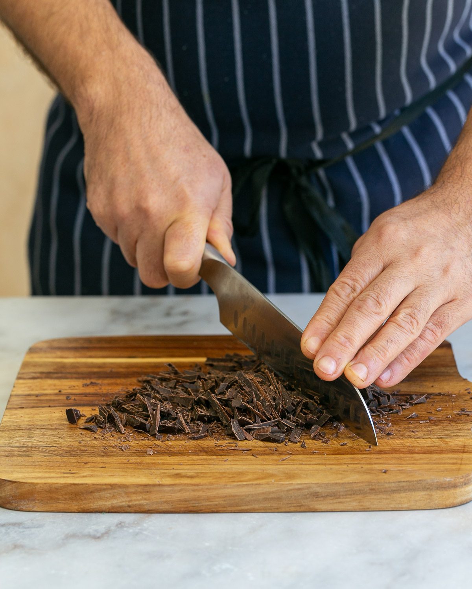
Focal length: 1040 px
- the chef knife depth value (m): 0.75
